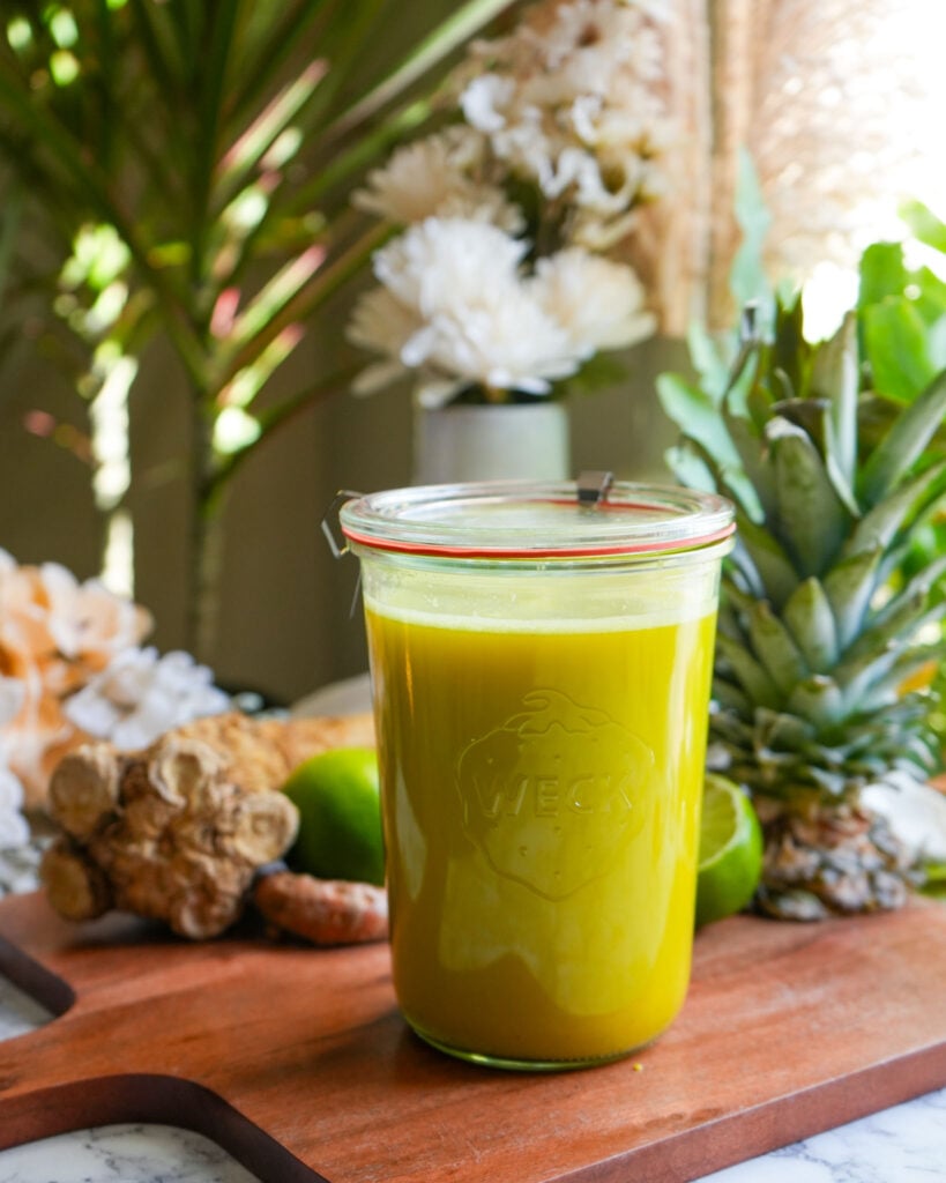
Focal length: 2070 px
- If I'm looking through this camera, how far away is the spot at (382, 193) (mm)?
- 898 mm, roughly.
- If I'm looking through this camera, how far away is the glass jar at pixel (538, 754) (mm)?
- 552 mm, roughly.
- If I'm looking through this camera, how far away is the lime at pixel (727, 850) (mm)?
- 653 mm, roughly.
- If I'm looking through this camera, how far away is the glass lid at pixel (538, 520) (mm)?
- 614 mm, roughly.
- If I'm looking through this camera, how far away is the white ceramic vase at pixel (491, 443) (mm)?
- 863 mm, roughly.
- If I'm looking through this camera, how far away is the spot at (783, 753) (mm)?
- 686 mm, roughly.
